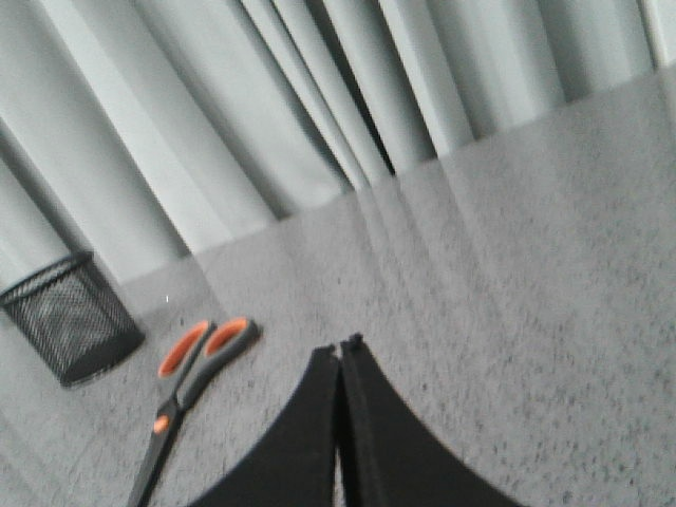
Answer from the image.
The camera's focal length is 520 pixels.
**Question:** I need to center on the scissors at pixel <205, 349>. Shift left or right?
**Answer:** Left

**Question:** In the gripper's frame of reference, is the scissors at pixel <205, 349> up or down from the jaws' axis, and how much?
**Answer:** Down by 144 mm

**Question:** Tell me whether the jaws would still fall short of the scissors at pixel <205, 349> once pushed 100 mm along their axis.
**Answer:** Yes

